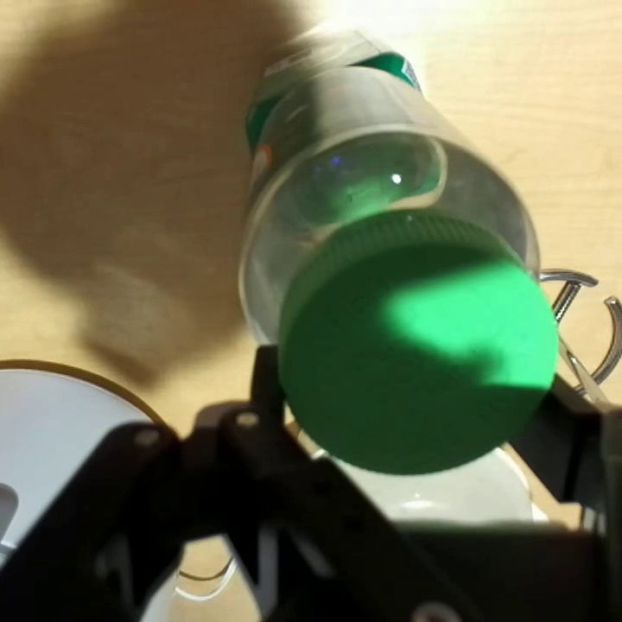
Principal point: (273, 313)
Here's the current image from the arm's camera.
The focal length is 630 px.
where is the large bottle relative to the camera? answer as x, y, z in centimetres, using x forward, y left, z up.
[12.3, -2.3, 0.4]
